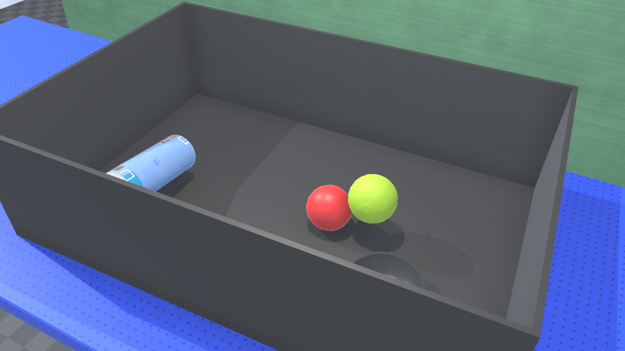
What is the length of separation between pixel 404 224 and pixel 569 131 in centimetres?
23.1

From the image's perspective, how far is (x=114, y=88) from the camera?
2.469 feet

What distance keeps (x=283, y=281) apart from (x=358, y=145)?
399mm

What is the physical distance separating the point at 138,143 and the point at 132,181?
0.684ft

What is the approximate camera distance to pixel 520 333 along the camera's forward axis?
38.2cm

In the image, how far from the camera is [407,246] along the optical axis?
66.8 centimetres

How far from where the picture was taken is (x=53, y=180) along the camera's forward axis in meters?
0.55

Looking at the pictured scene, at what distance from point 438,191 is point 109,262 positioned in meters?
0.45

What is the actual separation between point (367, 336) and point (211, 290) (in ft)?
0.57

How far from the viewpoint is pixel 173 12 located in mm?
822

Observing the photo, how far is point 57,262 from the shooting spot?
64.1 cm

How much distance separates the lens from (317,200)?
0.65m

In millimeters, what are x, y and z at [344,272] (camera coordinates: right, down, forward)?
(27, 80, 429)

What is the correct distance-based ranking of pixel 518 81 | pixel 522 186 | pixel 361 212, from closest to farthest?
pixel 361 212, pixel 518 81, pixel 522 186

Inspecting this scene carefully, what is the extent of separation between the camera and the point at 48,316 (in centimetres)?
58.1

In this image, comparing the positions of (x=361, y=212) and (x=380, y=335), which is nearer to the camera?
(x=380, y=335)

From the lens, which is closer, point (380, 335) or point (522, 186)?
point (380, 335)

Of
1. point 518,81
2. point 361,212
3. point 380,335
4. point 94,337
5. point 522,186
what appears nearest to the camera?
point 380,335

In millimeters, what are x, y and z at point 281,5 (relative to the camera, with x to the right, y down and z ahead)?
(-60, -329, 1009)

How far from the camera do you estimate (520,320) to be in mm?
465

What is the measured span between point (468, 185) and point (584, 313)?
234mm

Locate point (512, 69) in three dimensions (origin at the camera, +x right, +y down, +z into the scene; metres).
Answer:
(0.334, -0.176, 0.872)

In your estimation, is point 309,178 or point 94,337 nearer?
point 94,337
